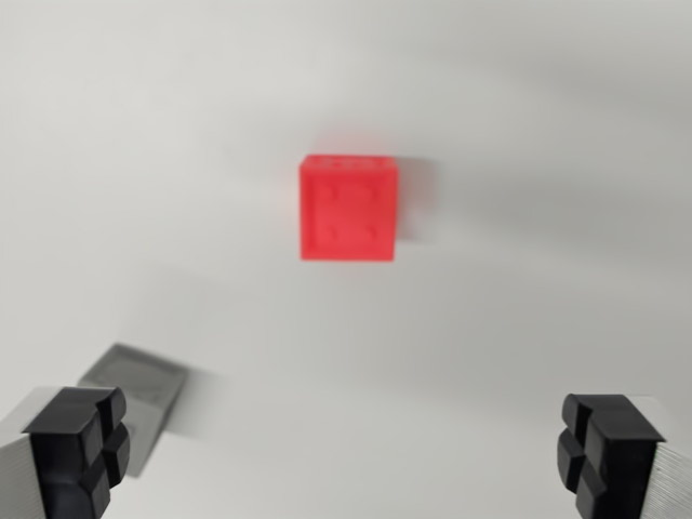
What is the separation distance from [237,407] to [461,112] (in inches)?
9.99

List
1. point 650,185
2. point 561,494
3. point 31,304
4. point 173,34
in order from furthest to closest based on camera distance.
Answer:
point 561,494 → point 31,304 → point 650,185 → point 173,34

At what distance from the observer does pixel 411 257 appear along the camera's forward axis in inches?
14.33

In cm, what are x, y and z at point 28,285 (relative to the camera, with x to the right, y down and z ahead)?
(-21.8, 1.7, 37.0)

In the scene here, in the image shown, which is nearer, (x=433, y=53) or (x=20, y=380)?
(x=433, y=53)

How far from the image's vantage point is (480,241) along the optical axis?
0.36 meters

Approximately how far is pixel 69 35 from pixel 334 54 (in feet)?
0.52

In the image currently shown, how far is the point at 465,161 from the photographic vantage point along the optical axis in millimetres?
346

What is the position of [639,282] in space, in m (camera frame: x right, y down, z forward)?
(0.190, 0.014, 0.368)

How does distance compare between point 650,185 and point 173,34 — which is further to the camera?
point 650,185

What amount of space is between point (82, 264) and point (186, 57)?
0.15 m

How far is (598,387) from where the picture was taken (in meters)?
0.39

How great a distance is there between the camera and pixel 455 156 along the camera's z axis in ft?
1.13

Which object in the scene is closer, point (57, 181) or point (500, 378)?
point (57, 181)

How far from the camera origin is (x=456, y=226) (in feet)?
1.17

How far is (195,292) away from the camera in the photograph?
14.61 inches

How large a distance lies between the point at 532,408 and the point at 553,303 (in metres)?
0.08

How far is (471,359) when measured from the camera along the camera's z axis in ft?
1.26

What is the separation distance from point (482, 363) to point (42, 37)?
0.35 m

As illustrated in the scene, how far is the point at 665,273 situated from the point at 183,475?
0.37 meters

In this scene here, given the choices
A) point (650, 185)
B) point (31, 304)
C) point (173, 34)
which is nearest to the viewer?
point (173, 34)

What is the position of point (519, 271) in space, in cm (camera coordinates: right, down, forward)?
(11.0, 0.7, 36.6)

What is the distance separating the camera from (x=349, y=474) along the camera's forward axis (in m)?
0.41
